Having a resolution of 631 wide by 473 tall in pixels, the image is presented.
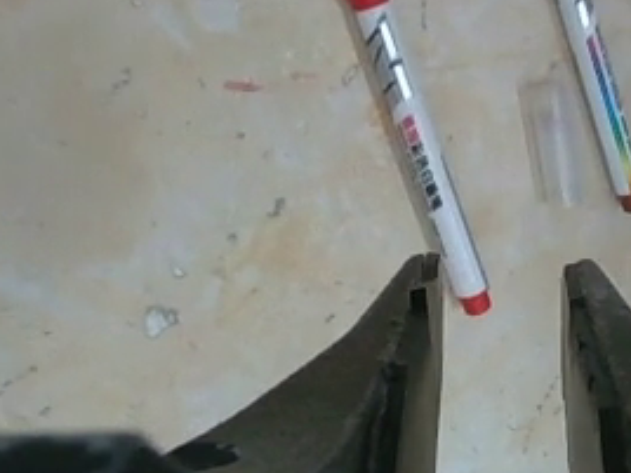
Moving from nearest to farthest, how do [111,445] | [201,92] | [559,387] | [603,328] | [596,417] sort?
[111,445], [596,417], [603,328], [201,92], [559,387]

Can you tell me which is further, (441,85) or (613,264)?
(613,264)

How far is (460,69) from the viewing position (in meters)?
0.271

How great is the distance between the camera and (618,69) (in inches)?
11.28

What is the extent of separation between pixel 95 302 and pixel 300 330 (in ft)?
0.186

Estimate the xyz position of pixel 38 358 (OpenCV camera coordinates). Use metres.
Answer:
(-0.070, 0.031, 0.259)

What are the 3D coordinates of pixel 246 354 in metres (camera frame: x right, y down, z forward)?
(-0.019, 0.033, 0.275)

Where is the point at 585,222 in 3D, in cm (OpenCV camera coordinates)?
(8.9, -0.4, 29.7)

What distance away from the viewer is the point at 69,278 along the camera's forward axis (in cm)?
25.6

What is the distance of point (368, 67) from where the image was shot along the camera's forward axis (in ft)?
0.863

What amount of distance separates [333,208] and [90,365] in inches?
3.02

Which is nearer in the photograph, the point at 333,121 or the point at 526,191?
the point at 333,121

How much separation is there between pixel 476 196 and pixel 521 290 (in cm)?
3.7

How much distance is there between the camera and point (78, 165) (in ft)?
0.817

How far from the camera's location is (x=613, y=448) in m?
0.078

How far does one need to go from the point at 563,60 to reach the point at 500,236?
0.196ft

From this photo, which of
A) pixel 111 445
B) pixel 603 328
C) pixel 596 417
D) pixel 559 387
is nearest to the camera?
pixel 111 445

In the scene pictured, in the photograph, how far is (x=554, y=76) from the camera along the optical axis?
0.280 m

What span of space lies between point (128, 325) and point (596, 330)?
0.177 meters

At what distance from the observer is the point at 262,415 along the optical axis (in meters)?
0.090

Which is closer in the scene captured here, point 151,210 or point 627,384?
point 627,384

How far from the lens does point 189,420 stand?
10.81 inches

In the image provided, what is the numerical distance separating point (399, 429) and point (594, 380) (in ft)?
0.073
